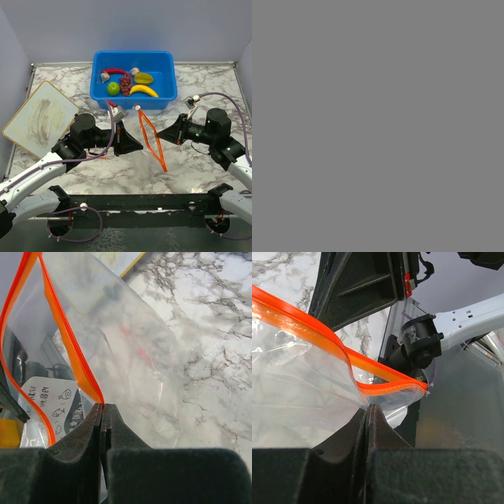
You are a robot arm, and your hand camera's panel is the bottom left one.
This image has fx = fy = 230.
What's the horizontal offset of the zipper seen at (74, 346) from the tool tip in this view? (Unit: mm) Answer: left: 19 millimeters
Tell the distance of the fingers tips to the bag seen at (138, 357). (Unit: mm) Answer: about 316 millimeters
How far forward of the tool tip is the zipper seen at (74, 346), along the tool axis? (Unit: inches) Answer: about 1.1 inches
